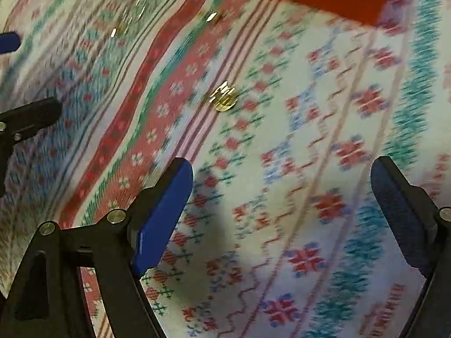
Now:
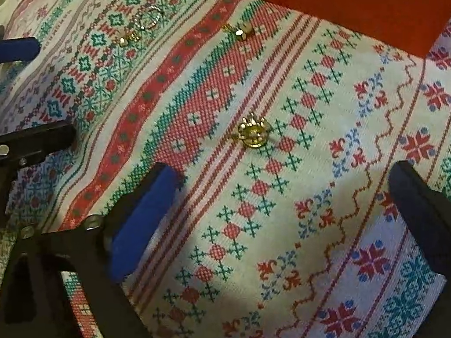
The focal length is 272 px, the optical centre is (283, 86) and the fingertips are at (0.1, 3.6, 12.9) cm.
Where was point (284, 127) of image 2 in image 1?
[249, 91]
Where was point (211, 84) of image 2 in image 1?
[189, 61]
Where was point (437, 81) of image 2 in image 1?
[386, 46]
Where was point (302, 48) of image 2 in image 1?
[264, 26]
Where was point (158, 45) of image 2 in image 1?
[145, 34]
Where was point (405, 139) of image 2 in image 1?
[357, 96]
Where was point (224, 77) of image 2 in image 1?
[200, 55]
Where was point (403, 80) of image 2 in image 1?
[353, 46]
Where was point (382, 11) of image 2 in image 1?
out of view
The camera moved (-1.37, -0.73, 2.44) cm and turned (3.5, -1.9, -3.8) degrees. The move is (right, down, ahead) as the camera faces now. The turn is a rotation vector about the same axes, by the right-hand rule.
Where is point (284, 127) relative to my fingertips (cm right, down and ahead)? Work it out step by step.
Same point in image 1: (249, 91)
Lens distortion: small
Corrected for the turn = (249, 91) rotated by (-3.5, 1.9, 3.8) degrees = (257, 106)
Shift in x = 257 - 284 = -27 px
Pixels from centre = 257 - 283 = -26 px
Depth = (focal length * move right - pixels from centre * move ahead) / shift = (272 * (-1.37) - (-26) * 2.44) / (-27) = (-372.64 - (-63.44)) / (-27) = -309.2 / (-27) = 11.5 cm
Right of the camera = (x - centre x) * depth / focal length = (284 - 283) * 11.5 / 272 = 0.0 cm
Down from the camera = (y - centre y) * depth / focal length = (127 - 86) * 11.5 / 272 = 1.7 cm
Offset = (right, down, depth) - fingertips = (0.0, 1.7, 11.5) - (0.1, 3.6, 12.9) = (-0.1, -1.9, -1.4) cm
If I closed now, would that point be between the fingertips? no
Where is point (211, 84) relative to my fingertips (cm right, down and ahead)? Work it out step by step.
Same point in image 1: (189, 61)
Lens distortion: small
Corrected for the turn = (189, 61) rotated by (-3.5, 1.9, 3.8) degrees = (201, 72)
Shift in y = 72 - 84 = -12 px
Pixels from centre = 72 - 86 = -14 px
Depth = (focal length * move down - pixels from centre * move ahead) / shift = (272 * (-0.73) - (-14) * 2.44) / (-12) = (-198.56 - (-34.16)) / (-12) = -164.4 / (-12) = 13.7 cm
Right of the camera = (x - centre x) * depth / focal length = (211 - 283) * 13.7 / 272 = -3.6 cm
Down from the camera = (y - centre y) * depth / focal length = (84 - 86) * 13.7 / 272 = -0.1 cm
Offset = (right, down, depth) - fingertips = (-3.6, -0.1, 13.7) - (0.1, 3.6, 12.9) = (-3.7, -3.7, 0.8) cm
If I closed now, would that point be between the fingertips? no
